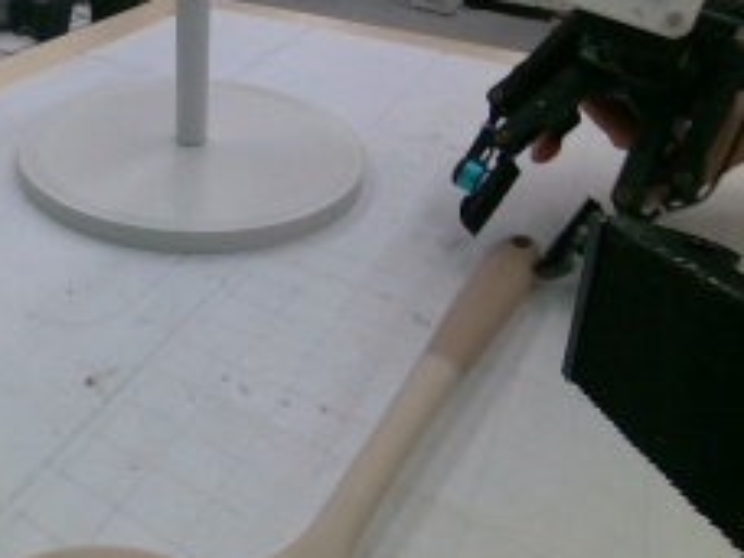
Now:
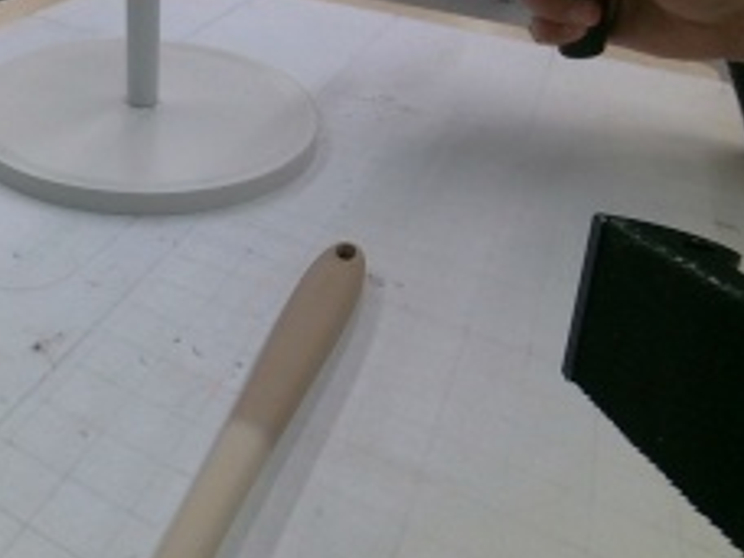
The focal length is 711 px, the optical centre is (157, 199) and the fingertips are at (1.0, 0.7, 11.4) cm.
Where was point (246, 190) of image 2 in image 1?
[293, 229]
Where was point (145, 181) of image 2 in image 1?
[194, 219]
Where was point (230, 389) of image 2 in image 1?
[276, 427]
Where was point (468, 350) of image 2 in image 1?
[515, 393]
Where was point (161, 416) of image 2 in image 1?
[209, 452]
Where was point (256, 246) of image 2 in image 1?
[302, 285]
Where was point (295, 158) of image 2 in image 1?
[342, 197]
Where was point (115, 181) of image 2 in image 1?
[165, 219]
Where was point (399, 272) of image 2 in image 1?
[444, 313]
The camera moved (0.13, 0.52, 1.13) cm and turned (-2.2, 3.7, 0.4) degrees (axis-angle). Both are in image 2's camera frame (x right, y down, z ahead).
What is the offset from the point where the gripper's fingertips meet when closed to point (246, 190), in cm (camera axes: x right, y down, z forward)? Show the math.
Same point in image 1: (293, 229)
Lens distortion: small, but there's too little parallax to triangulate reliably
Estimated depth ≈ 35.3 cm
Right of the camera = (x − centre x) × depth ÷ focal length = (246 − 157) × 35.3 ÷ 711 = 4.4 cm
Down from the camera = (y − centre y) × depth ÷ focal length = (190 − 199) × 35.3 ÷ 711 = -0.4 cm
From the fingertips = (right, down, depth) − fingertips = (4.4, -0.4, 35.3) − (1.0, 0.7, 11.4) = (3.4, -1.1, 23.9) cm
Is that point where the fingertips would close? no
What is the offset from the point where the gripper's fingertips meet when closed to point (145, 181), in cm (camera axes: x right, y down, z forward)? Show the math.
Same point in image 1: (194, 219)
Lens distortion: small
Corrected for the turn = (194, 219) rotated by (2.2, -3.7, -0.4) degrees = (148, 192)
Parallax in y = 192 − 181 = 11 px
Pixels from centre = 192 − 199 = -7 px
Depth = (focal length × move down − pixels from centre × move ahead) ÷ parallax = (711 × 0.52 − (-7) × 1.13) ÷ 11 = (369.72 − (-7.91)) ÷ 11 = 377.63 ÷ 11 = 34.3 cm
Right of the camera = (x − centre x) × depth ÷ focal length = (145 − 157) × 34.3 ÷ 711 = -0.6 cm
Down from the camera = (y − centre y) × depth ÷ focal length = (181 − 199) × 34.3 ÷ 711 = -0.9 cm
From the fingertips = (right, down, depth) − fingertips = (-0.6, -0.9, 34.3) − (1.0, 0.7, 11.4) = (-1.6, -1.6, 22.9) cm
Is that point where the fingertips would close? no
